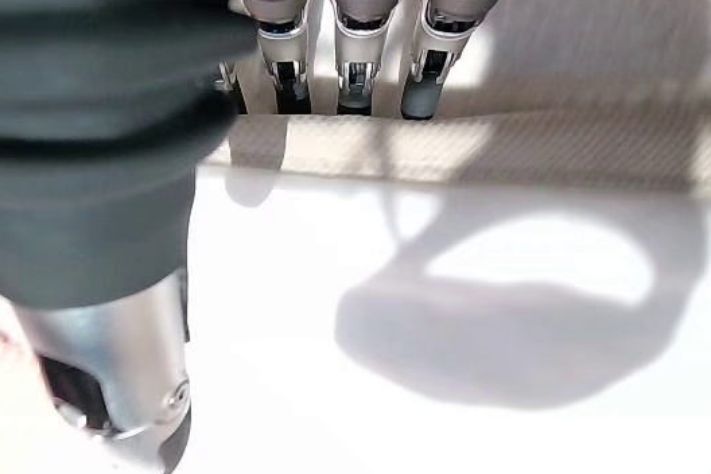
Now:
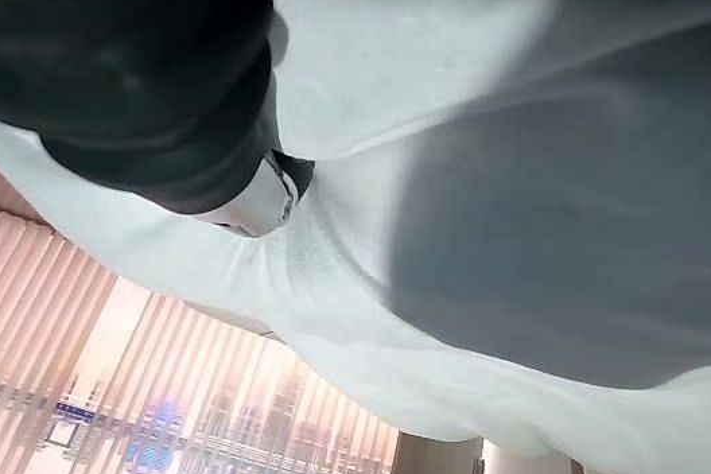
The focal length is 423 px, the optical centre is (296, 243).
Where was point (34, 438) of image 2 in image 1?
out of view
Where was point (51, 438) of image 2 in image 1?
out of view
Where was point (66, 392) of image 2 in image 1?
out of view
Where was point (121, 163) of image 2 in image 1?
on the gripper
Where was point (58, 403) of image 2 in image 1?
out of view
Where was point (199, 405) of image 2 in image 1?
out of view
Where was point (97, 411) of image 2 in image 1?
out of view
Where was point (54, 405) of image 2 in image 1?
out of view
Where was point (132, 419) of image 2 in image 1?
out of view
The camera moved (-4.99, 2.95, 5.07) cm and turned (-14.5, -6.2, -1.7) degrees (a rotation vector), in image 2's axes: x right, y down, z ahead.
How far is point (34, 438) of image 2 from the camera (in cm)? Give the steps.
Match in image 1: out of view, so can't triangulate
Depth by eye ≈ 134.2 cm
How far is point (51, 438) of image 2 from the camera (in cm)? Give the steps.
Match in image 1: out of view, so can't triangulate
Depth by eye ≈ 134.4 cm
